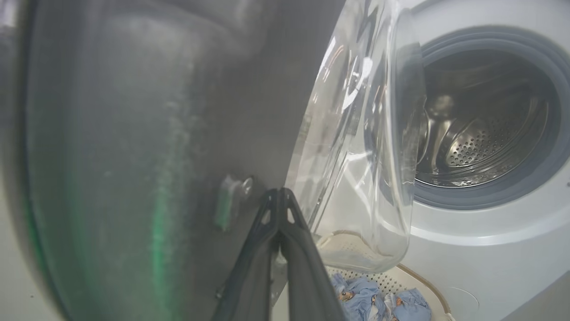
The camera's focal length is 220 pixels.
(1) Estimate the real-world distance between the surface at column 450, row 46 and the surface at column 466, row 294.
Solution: 52.1 cm
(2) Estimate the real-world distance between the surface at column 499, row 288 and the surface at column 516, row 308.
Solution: 6.2 cm
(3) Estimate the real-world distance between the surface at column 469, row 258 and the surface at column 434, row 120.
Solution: 38.4 cm
